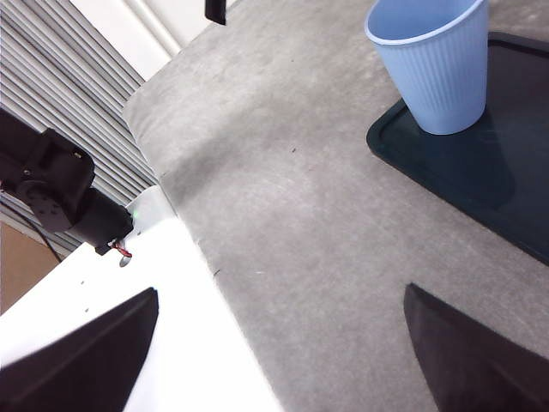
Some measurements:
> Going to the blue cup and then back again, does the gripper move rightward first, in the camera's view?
yes
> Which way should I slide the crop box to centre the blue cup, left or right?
right
